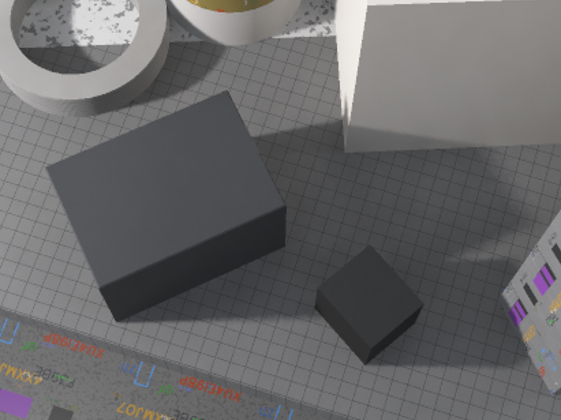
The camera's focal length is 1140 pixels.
**I want to know how far the spot at [504, 216] is from the block at [367, 304]. Round it. Say it as you would aloud.**
five inches

**What distance separates the block at [367, 304] from the camera? Round it. Say it as you would aloud.**
twenty-four inches

**how far away is the spot at [124, 195] from the spot at [163, 47]
Round it. Say it as you would aloud.**
five inches

**How far away does the spot at [163, 47] sit from the point where this was shot? Round it. Say it as you would aloud.**
twenty-seven inches

**depth from camera for the spot at [504, 216]
Round it. Say it as you would aloud.**
twenty-six inches

**What distance separates the spot at [504, 318] from the spot at [243, 201]? Round it. Say it as you would aloud.**
seven inches

